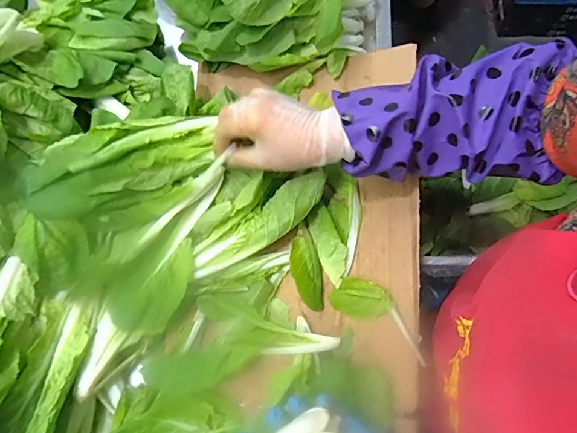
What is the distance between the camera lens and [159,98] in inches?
19.26

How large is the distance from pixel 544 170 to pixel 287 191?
0.818ft

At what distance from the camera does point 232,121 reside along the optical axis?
40.5 cm

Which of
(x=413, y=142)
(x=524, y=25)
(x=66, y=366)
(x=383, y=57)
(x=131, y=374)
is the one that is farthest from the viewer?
(x=524, y=25)

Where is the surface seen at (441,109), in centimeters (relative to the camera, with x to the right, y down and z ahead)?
(13.0, -9.0, 34.7)

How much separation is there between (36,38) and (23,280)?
272 mm

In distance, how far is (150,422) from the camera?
0.43 meters

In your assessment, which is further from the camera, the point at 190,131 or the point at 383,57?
the point at 383,57

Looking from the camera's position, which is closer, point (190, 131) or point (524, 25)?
point (190, 131)

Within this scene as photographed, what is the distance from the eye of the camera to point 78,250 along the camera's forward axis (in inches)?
18.61

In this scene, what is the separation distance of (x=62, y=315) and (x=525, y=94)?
480mm

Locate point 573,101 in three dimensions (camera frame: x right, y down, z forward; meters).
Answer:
(0.209, -0.084, 0.293)

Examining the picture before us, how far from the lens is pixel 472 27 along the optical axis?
137.3 cm

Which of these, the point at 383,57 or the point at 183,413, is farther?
the point at 383,57

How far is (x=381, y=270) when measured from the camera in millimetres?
456

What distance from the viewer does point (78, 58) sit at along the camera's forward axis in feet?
1.65

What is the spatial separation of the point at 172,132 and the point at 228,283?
171 mm

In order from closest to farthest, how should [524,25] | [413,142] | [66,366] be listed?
[413,142] < [66,366] < [524,25]

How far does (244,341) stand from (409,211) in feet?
0.73

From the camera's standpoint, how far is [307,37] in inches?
20.64

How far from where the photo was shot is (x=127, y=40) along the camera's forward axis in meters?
0.52

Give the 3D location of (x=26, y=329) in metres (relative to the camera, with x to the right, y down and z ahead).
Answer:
(-0.250, 0.108, 0.427)

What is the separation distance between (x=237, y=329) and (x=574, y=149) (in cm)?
34.4
